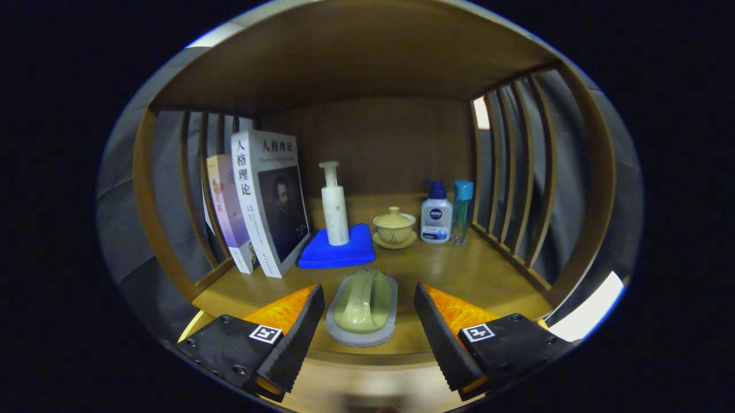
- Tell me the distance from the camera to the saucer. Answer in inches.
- ~13.3 in
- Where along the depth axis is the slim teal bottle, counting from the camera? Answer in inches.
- ~12.5 in
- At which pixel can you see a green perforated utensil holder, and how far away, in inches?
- There isn't a green perforated utensil holder in this view.
